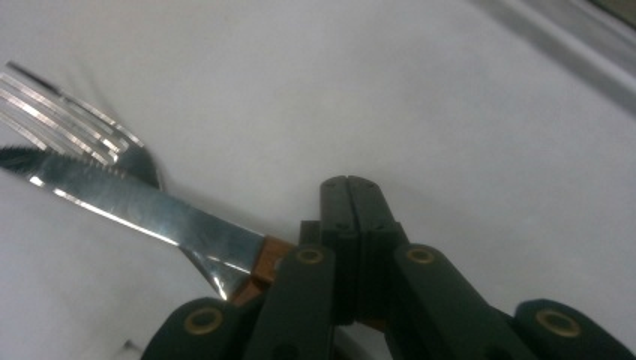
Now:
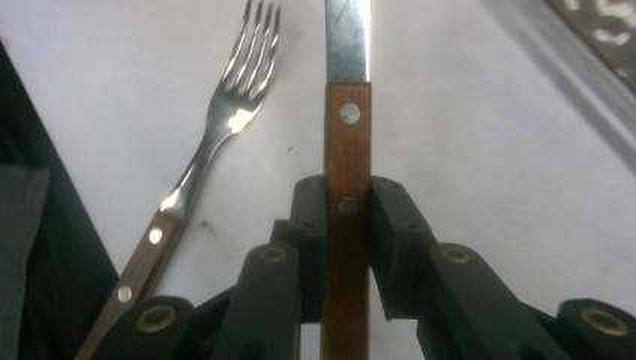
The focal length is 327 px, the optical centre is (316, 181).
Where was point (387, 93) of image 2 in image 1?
[323, 111]
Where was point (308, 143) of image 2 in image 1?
[236, 203]
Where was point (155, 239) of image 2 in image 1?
out of view
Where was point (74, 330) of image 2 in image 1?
out of view
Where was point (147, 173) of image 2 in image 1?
[40, 296]
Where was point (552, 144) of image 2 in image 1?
[550, 125]
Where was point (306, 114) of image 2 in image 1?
[226, 166]
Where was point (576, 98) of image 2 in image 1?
[565, 56]
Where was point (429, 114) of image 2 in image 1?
[383, 126]
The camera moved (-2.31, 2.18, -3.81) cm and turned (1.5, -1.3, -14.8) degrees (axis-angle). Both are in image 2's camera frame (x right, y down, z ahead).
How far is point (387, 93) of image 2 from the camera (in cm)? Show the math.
Match in image 1: (323, 111)
Lens distortion: small
Without the rotation = (323, 111) rotated by (-1.5, 1.3, 14.8) degrees = (347, 125)
Parallax in x = 347 − 387 = -40 px
Pixels from centre = 347 − 316 = 31 px
Depth = (focal length × move right − pixels from centre × move ahead) ÷ parallax = (327 × (-2.31) − 31 × (-3.81)) ÷ (-40) = (-755.37 − (-118.11)) ÷ (-40) = -637.26 ÷ (-40) = 15.9 cm
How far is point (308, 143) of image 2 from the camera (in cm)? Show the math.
Match in image 1: (236, 203)
Lens distortion: small
Without the rotation = (236, 203) rotated by (-1.5, 1.3, 14.8) degrees = (240, 191)
Parallax in x = 240 − 308 = -68 px
Pixels from centre = 240 − 316 = -76 px
Depth = (focal length × move right − pixels from centre × move ahead) ÷ parallax = (327 × (-2.31) − (-76) × (-3.81)) ÷ (-68) = (-755.37 − 289.56) ÷ (-68) = -1044.93 ÷ (-68) = 15.4 cm
